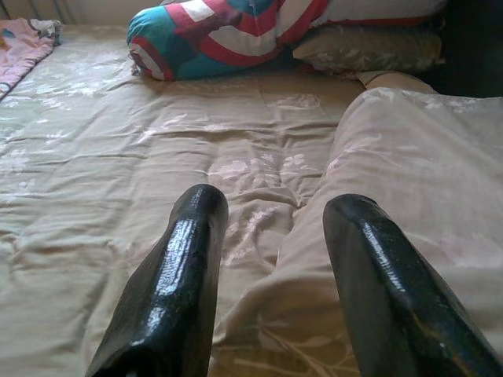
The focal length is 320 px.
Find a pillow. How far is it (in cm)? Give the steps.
Pixel: (339, 49)
Endpoints: (295, 49), (440, 49)
Span in the image = 440 − 295 = 145 px
Real span ≈ 39.1 cm
Distance from the camera = focal length × real span / span in the image = 320 × 39.1 / 145 = 86.3 cm
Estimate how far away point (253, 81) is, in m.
0.847
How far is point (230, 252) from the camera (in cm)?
44.0
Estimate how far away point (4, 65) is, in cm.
85.8
